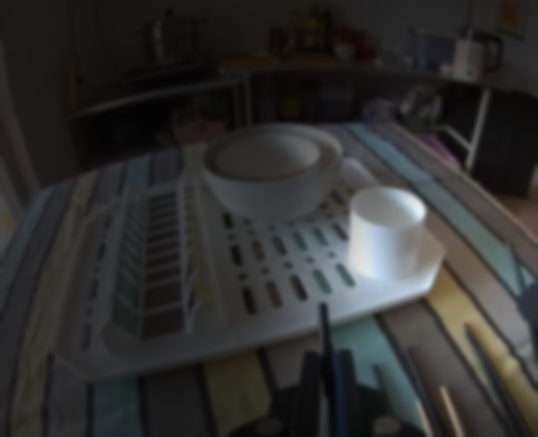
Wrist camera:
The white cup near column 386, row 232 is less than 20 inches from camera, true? Yes
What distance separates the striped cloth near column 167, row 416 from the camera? 8 inches
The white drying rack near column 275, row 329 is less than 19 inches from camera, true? Yes
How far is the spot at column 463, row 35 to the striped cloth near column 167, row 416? 60 inches
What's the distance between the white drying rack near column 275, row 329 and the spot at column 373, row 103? 59 inches
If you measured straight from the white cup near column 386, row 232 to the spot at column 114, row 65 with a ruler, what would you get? 67 inches
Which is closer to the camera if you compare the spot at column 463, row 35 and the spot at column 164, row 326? The spot at column 164, row 326
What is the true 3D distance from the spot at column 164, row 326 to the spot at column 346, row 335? 6 inches
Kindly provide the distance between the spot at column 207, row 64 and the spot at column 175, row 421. 57 inches
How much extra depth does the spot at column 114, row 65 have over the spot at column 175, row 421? 49 inches
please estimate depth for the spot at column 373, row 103 59 inches
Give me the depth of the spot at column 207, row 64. 54 inches
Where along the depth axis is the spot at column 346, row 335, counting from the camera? 10 inches
